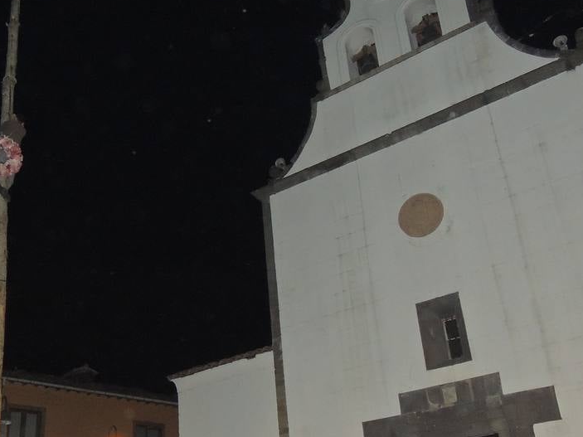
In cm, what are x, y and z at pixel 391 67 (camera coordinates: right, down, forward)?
(224, -344, 1600)

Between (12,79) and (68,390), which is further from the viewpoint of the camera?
(68,390)

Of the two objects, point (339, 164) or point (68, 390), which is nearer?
point (339, 164)

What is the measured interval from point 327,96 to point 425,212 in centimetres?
437

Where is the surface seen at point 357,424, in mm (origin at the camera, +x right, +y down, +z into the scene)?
(1292, 4097, 13221)

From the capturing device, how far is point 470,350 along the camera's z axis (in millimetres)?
12713

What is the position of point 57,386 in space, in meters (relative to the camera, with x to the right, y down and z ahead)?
(-8.15, 5.84, 22.19)

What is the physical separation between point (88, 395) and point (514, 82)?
1730 cm

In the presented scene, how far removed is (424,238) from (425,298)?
1.28 meters

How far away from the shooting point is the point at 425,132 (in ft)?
48.4

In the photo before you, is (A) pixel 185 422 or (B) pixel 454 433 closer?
(B) pixel 454 433

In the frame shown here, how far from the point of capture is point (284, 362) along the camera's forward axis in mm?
14666

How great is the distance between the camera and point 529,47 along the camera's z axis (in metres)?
14.3

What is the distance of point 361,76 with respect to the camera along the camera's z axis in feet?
53.8

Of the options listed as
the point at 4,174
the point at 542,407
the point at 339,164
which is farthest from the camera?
the point at 339,164

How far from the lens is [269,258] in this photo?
16.0 m

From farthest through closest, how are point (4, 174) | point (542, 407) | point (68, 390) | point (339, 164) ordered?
1. point (68, 390)
2. point (339, 164)
3. point (542, 407)
4. point (4, 174)

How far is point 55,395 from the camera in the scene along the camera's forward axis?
2223 centimetres

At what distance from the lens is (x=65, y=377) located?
82.9 feet

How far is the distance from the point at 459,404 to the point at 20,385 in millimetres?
15375

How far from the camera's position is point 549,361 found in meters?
11.8

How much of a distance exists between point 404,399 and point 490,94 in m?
6.35

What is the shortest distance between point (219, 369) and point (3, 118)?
8541 mm
